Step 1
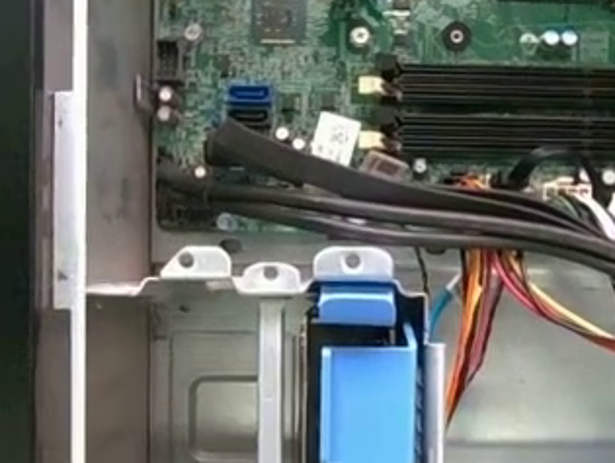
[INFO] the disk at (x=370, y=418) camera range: 6.6 inches
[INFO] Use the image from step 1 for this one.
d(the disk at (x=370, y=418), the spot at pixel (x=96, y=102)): 5.6 inches
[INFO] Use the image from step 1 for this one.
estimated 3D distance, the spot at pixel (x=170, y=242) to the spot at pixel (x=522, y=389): 6.3 inches
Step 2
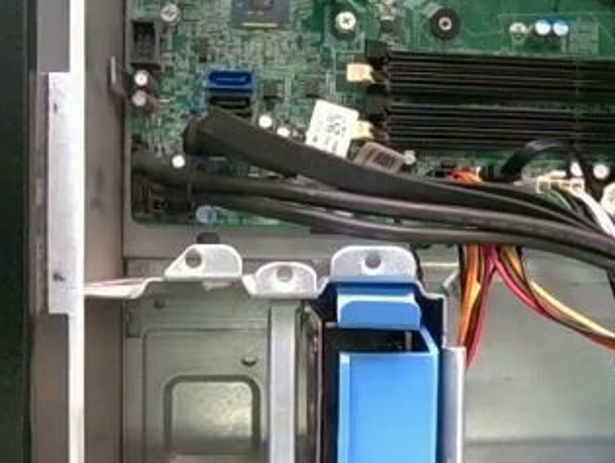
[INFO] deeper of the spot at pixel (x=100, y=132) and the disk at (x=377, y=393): the spot at pixel (x=100, y=132)
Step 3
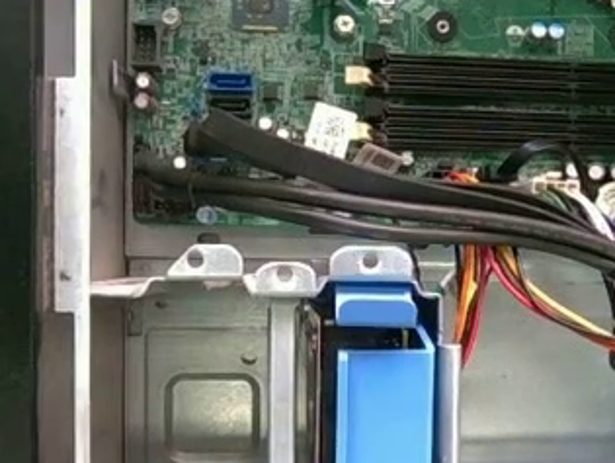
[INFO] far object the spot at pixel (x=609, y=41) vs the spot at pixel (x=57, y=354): the spot at pixel (x=609, y=41)
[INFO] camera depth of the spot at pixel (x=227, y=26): 12.1 inches
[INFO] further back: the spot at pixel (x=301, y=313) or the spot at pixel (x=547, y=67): the spot at pixel (x=547, y=67)
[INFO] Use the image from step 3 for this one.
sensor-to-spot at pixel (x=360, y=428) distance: 6.3 inches
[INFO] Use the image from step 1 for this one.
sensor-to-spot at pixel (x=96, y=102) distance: 9.9 inches
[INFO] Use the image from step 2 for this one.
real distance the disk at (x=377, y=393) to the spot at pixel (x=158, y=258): 6.5 inches
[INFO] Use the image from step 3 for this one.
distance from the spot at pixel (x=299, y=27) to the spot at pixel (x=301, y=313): 6.6 inches
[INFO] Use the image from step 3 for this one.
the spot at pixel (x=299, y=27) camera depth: 12.1 inches
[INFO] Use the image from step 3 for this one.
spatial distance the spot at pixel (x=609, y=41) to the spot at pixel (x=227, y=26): 6.0 inches
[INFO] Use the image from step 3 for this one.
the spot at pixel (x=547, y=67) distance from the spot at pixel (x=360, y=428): 7.8 inches
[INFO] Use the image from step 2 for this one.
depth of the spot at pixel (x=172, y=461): 12.1 inches
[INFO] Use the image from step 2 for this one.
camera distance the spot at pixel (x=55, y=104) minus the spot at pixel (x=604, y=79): -6.0 inches
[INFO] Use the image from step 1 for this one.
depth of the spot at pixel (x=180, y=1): 12.6 inches
